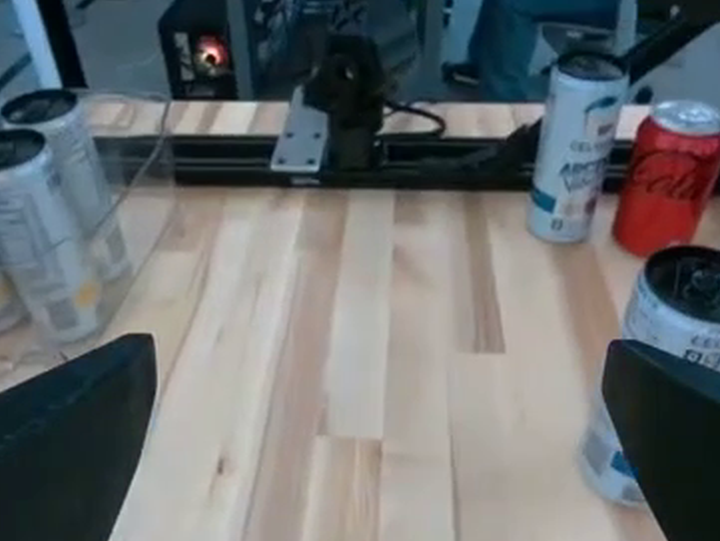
The distance separating the silver can at <591, 78> from the fingertips is 45 cm.
I need to move sideways to line up with the silver-grey can at <10, 170>, and the move is 21 cm to the left.
The silver-grey can at <10, 170> has a depth from the camera of 41 cm.
